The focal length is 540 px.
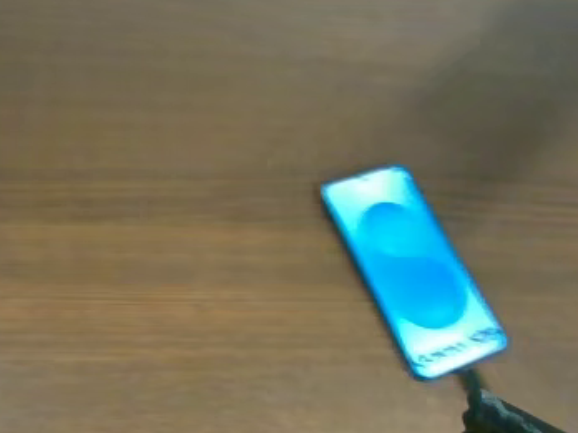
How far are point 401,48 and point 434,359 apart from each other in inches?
11.72

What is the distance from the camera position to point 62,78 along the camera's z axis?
16.58 inches

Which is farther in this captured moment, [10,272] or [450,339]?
[450,339]

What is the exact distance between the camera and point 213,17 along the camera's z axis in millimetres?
495

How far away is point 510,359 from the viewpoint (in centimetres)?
39.7

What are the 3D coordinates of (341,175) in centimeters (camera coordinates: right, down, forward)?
(4.0, -3.3, 44.1)

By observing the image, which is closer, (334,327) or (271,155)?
(334,327)

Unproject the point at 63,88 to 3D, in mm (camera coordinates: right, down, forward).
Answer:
(-181, -103, 417)

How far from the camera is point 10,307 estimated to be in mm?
324

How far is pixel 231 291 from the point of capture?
369 millimetres

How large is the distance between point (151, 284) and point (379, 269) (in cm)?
16.2

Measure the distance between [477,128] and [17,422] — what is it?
0.431 metres

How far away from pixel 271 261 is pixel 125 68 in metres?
0.206

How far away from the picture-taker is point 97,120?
16.13 inches

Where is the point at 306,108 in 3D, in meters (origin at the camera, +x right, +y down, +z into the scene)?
(0.013, -0.091, 0.467)

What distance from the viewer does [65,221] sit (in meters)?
0.362

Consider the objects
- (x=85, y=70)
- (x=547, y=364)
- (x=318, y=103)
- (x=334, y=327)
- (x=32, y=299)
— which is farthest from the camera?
(x=318, y=103)

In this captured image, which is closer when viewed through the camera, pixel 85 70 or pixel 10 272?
pixel 10 272

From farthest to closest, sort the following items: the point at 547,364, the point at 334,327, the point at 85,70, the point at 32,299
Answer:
the point at 85,70 > the point at 547,364 > the point at 334,327 > the point at 32,299

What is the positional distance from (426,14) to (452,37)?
0.036 metres

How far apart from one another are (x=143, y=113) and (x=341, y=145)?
6.41 inches

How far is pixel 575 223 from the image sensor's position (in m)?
0.475

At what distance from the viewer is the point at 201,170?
41.1cm
